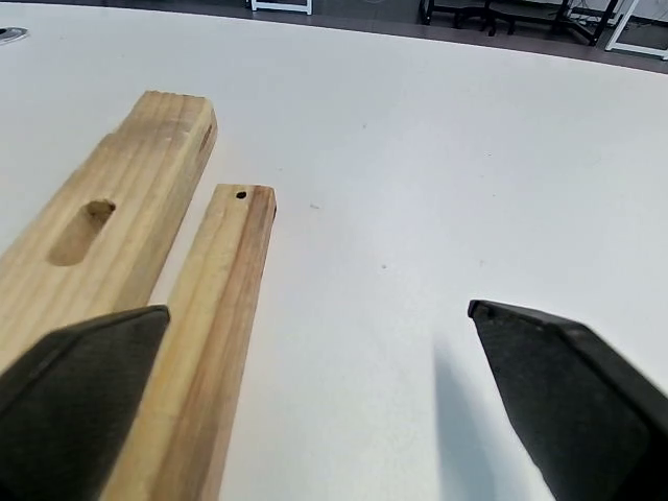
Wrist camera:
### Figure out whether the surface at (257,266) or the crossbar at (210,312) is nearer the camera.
the crossbar at (210,312)

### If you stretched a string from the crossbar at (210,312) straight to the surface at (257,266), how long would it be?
approx. 1.1 inches

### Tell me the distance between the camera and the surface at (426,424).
approx. 4.2 inches

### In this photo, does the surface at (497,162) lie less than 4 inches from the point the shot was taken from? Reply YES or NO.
NO

